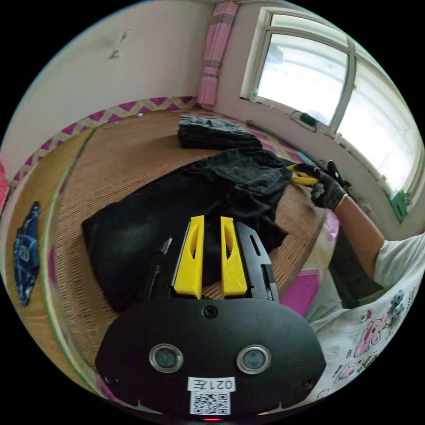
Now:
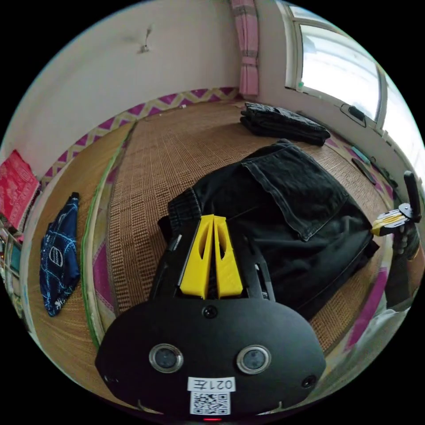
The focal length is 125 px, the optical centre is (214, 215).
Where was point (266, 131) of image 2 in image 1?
[190, 143]
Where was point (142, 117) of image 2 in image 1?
[101, 123]
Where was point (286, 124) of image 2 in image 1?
[209, 135]
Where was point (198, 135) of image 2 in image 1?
[132, 150]
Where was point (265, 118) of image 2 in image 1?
[189, 131]
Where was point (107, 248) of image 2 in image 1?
[54, 245]
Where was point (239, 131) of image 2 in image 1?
[169, 144]
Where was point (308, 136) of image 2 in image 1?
[234, 144]
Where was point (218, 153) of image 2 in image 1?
[136, 168]
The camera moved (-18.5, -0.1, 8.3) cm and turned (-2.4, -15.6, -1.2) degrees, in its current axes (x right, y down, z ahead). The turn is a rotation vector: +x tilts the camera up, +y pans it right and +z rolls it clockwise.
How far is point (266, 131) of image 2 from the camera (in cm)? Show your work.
In image 1: (190, 143)
Lens distortion: too large to triangulate
Depth ≈ 43.9 cm
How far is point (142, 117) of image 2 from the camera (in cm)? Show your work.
In image 1: (101, 123)
Lens distortion: too large to triangulate
Depth ≈ 112.2 cm
